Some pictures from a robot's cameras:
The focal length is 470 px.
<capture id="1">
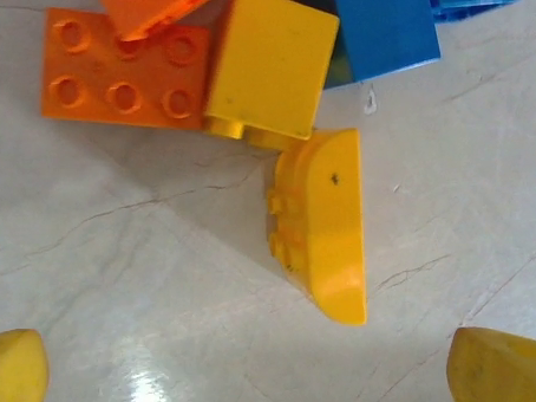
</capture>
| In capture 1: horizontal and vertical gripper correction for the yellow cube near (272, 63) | 8 millimetres right / 43 millimetres up |
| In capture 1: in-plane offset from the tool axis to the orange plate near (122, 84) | 35 millimetres left / 38 millimetres up |
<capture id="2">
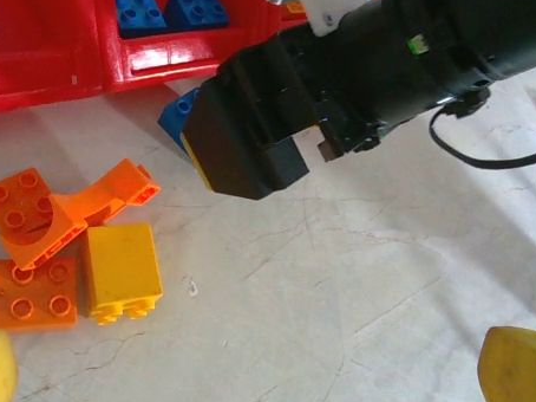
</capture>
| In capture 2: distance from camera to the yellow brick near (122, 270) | 223 millimetres |
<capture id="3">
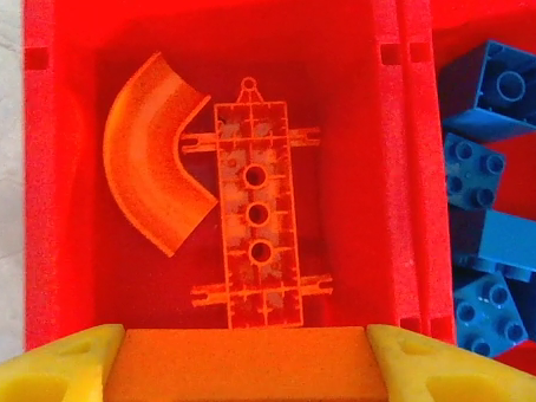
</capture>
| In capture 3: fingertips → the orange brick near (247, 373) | 21 millimetres |
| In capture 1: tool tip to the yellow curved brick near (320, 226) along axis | 55 millimetres |
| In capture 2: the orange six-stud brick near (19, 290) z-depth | 211 millimetres |
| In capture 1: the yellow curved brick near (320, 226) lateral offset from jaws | 24 millimetres right |
